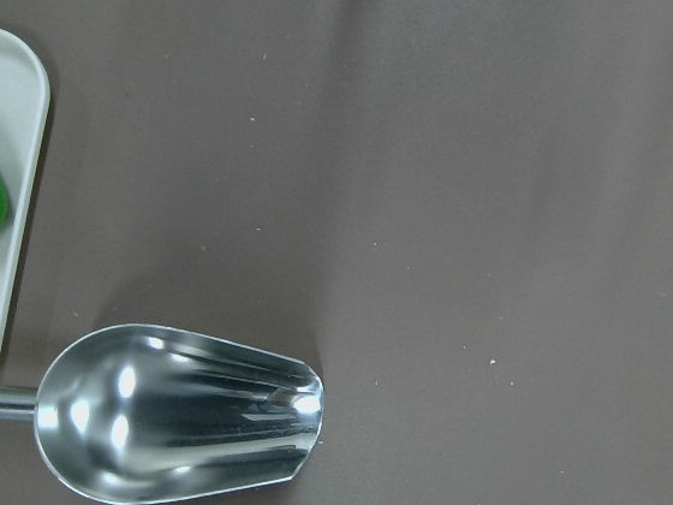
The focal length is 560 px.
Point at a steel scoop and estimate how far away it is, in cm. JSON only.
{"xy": [182, 414], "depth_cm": 30.9}
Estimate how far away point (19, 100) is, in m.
0.322
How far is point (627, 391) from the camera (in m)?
0.337
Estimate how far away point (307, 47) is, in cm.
32.4
